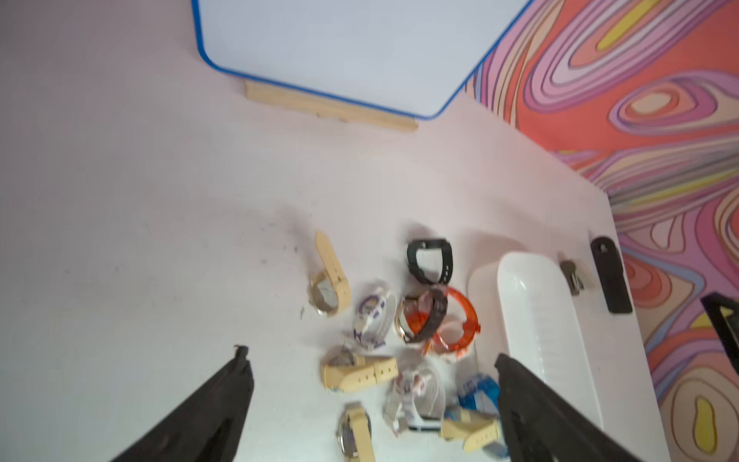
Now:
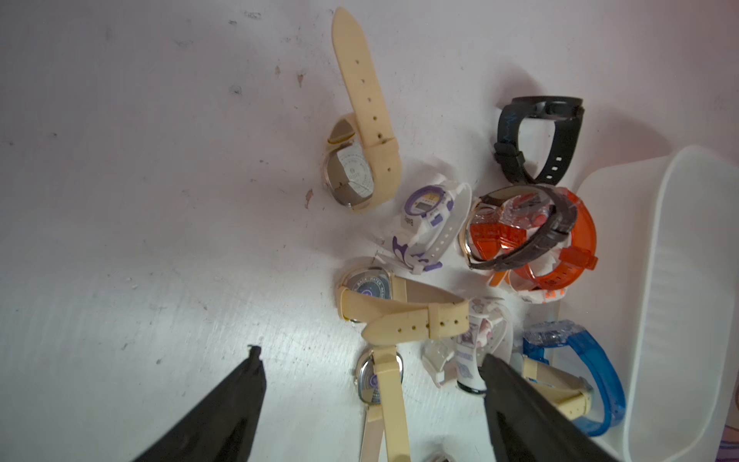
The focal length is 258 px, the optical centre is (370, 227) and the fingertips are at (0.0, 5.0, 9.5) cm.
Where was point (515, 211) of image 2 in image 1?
[425, 303]
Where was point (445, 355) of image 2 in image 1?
[397, 407]
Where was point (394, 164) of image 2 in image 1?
[347, 290]
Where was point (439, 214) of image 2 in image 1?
[376, 311]
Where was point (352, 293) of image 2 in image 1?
[331, 367]
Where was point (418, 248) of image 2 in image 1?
[370, 334]
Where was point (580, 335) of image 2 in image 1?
[484, 379]
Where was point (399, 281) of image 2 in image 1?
[360, 358]
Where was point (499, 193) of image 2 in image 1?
[413, 293]
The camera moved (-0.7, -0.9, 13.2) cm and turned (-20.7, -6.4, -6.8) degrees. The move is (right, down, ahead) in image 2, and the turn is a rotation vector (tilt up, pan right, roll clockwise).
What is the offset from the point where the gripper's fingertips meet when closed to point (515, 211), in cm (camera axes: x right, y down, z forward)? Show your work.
In image 1: (425, 303)
Lens distortion: small
With the camera's turn undone = (425, 303) rotated by (20.7, 6.4, 6.8) degrees = (449, 216)
Disparity in x = 449 - 515 = -66 px
Pixels from centre = 449 - 370 = 79 px
Depth = (focal length × move right - pixels from centre × move ahead) / disparity = (258 × (-0.7) - 79 × 13.2) / (-66) = (-180.6 - 1042.8) / (-66) = -1223.4 / (-66) = 18.5 cm
Right of the camera = (x - centre x) × depth / focal length = (515 - 370) × 18.5 / 258 = 10.4 cm
Down from the camera = (y - centre y) × depth / focal length = (211 - 227) × 18.5 / 258 = -1.1 cm
Offset = (right, down, depth) - fingertips = (10.4, -1.1, 18.5) - (0.0, 5.0, 9.5) = (10.4, -6.1, 9.0) cm
Between the fingers? no
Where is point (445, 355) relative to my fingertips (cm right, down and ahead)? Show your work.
In image 1: (397, 407)
Lens distortion: small, but non-square pixels can throw off triangulation
Depth by eye ≈ 17.8 cm
Right of the camera ≈ 5.2 cm
Down from the camera ≈ 8.3 cm
Offset = (right, down, depth) - fingertips = (5.2, 8.3, 17.8) - (0.0, 5.0, 9.5) = (5.2, 3.3, 8.3) cm
Between the fingers? no
